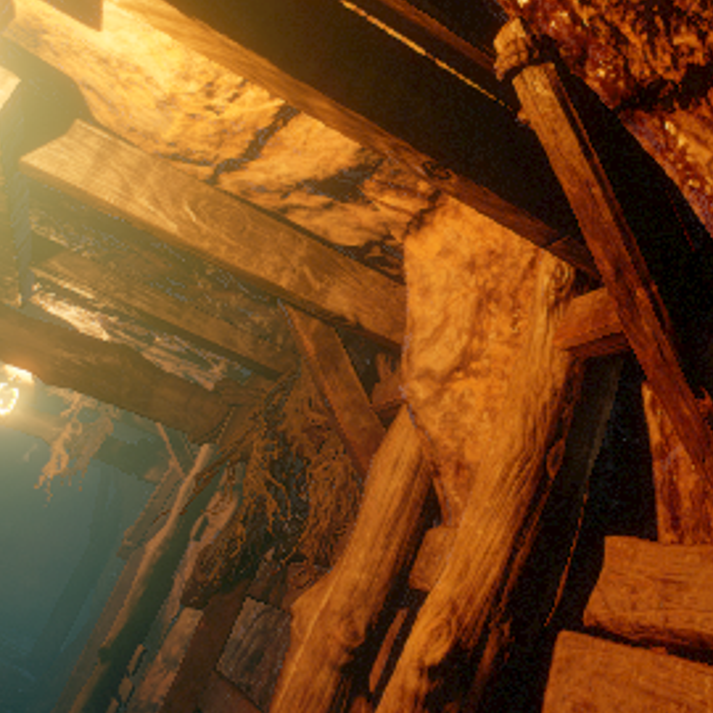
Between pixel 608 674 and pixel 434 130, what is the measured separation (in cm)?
150

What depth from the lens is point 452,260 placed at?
3433 mm

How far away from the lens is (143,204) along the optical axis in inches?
149

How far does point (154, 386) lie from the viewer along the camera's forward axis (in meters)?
6.12

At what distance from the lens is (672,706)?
1.86m

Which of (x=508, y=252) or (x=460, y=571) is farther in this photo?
(x=508, y=252)

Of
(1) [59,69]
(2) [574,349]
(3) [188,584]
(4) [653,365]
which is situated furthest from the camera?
(3) [188,584]

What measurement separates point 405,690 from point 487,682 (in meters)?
0.22

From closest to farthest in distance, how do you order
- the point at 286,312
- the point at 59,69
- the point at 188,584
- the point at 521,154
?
the point at 521,154 < the point at 59,69 < the point at 286,312 < the point at 188,584

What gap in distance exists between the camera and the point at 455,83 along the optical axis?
2365mm

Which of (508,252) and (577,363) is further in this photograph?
(508,252)

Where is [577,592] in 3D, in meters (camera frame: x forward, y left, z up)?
(2.76, -0.73, -0.77)

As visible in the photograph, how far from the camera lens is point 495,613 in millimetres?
2396

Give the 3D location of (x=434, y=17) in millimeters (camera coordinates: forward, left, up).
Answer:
(2020, -195, 837)

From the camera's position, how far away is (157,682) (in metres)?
8.86

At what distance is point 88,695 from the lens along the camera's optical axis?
902 cm

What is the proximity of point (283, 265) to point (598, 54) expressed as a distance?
7.59ft

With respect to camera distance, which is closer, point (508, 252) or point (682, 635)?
point (682, 635)

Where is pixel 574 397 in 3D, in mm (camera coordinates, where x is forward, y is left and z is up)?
(2549, -679, -125)

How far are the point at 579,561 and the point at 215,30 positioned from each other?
195 cm

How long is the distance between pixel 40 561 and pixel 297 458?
21.6 metres

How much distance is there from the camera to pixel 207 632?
19.1ft

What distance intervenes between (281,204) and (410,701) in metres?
2.39
